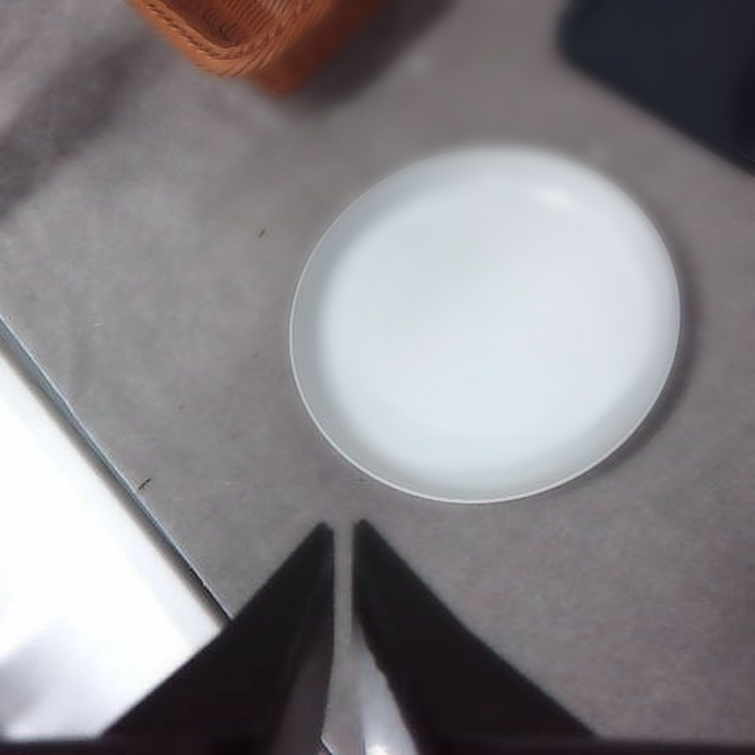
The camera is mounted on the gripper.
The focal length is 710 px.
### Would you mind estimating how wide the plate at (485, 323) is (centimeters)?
18.5 cm

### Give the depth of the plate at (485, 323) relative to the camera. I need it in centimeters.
35.5 cm

